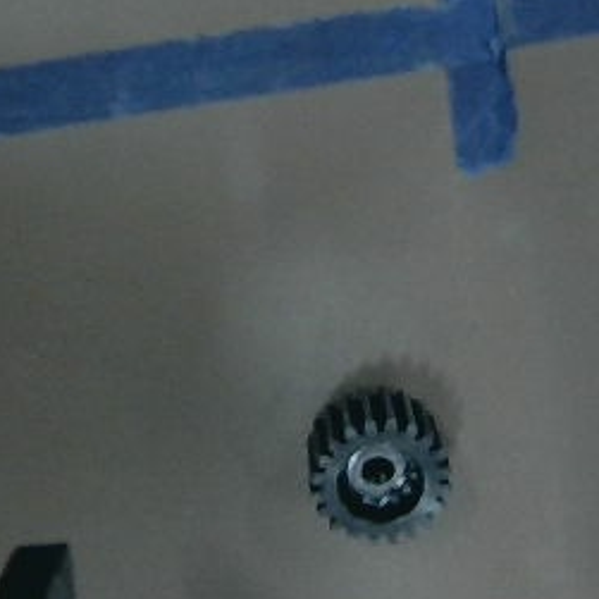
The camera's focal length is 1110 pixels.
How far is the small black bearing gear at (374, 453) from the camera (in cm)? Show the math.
Actual span ≈ 2.3 cm
Opposite edges: (361, 391), (394, 540)
Span in the image = √((394 − 361)² + (540 − 391)²) = 153 px
Distance = focal length × actual span / span in the image = 1110 × 2.3 / 153 = 16.7 cm
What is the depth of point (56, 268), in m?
0.168
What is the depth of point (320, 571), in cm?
18.4
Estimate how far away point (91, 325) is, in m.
0.170
